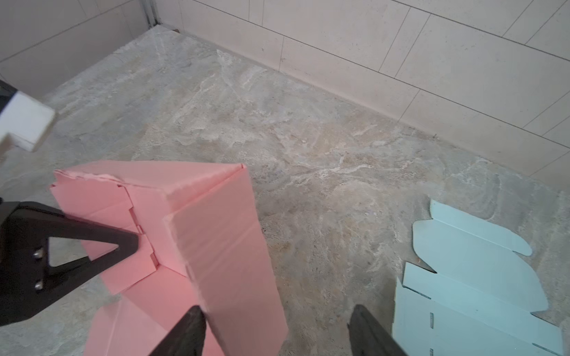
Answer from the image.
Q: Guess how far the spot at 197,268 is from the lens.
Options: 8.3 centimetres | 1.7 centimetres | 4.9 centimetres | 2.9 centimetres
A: 8.3 centimetres
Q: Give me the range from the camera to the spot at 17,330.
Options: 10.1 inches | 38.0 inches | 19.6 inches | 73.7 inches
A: 10.1 inches
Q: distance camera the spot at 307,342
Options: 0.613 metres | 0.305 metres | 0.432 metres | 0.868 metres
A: 0.305 metres
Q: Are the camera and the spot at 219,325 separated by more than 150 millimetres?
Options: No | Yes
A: No
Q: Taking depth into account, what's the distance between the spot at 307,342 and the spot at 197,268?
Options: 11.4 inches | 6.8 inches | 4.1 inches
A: 11.4 inches
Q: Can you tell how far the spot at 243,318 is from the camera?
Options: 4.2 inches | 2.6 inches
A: 4.2 inches
